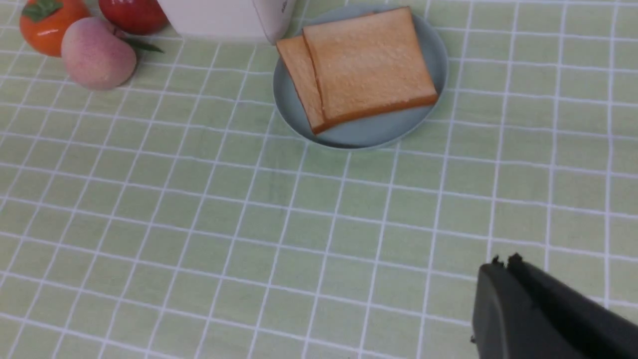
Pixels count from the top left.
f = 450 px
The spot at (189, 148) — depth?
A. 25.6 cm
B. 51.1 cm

B

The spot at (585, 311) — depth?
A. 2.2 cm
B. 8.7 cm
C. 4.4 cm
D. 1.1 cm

B

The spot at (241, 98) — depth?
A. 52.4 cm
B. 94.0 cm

A

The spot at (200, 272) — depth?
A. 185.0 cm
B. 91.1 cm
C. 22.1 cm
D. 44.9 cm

D

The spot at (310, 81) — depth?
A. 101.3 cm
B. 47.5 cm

B

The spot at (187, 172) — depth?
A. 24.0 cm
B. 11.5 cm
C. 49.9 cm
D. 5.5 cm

C

